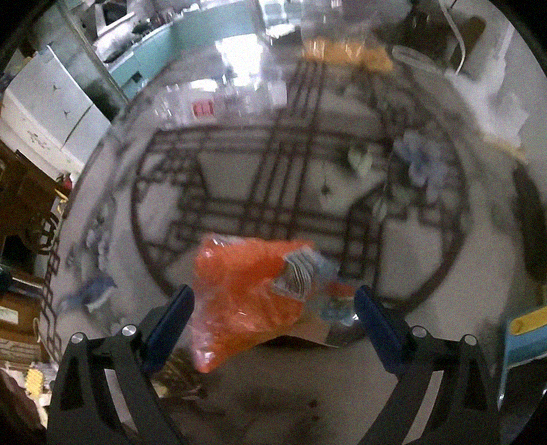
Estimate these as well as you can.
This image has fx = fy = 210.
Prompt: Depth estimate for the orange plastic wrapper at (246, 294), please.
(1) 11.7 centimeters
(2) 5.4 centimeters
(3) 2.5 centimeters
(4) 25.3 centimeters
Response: (1)

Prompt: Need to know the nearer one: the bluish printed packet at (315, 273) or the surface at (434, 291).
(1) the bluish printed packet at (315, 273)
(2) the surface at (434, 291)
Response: (1)

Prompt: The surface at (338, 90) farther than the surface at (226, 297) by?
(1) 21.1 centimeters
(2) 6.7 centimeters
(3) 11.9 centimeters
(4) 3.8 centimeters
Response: (3)

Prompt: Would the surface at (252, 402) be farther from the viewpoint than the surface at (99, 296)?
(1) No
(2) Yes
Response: (1)

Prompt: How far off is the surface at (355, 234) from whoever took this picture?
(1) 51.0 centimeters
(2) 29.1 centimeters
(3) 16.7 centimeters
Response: (3)

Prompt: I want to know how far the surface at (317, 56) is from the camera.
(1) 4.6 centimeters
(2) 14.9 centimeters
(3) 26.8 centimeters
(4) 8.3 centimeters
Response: (3)

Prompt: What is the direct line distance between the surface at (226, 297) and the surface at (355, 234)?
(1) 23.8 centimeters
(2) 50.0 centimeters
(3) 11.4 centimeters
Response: (3)

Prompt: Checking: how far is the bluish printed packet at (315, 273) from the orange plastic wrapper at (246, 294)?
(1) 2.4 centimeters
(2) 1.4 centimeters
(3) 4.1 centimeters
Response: (3)

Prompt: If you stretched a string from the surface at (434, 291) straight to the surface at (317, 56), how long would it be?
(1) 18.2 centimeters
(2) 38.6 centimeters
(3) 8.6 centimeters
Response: (2)

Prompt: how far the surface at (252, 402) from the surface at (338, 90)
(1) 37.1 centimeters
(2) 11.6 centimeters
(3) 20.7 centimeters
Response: (1)

